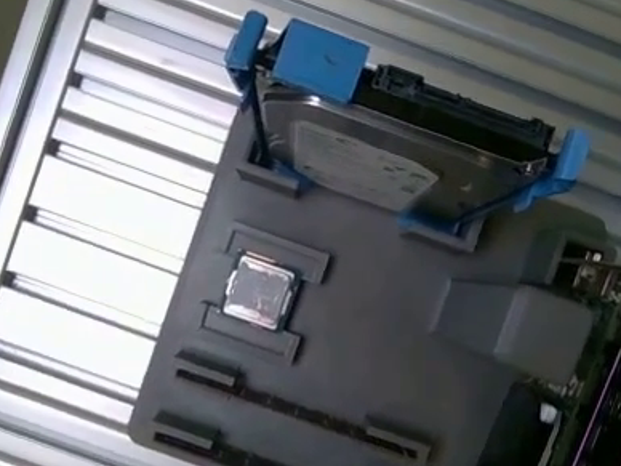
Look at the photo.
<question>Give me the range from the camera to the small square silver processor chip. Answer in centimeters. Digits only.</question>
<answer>33.8</answer>
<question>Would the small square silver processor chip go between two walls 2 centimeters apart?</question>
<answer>No</answer>
